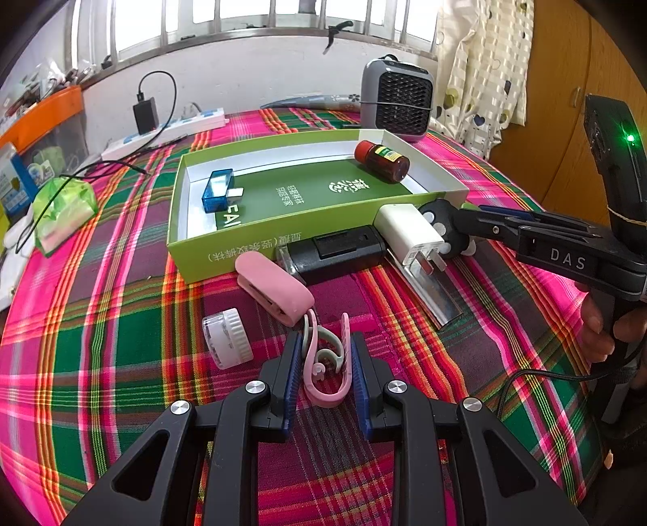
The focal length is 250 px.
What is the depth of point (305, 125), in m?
0.366
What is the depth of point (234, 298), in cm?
14.4
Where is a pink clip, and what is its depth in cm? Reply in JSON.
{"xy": [284, 296], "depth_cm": 12.3}
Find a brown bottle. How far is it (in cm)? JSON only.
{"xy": [380, 159], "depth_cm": 22.8}
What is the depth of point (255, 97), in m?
0.519
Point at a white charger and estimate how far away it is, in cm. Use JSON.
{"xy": [403, 227], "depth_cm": 14.9}
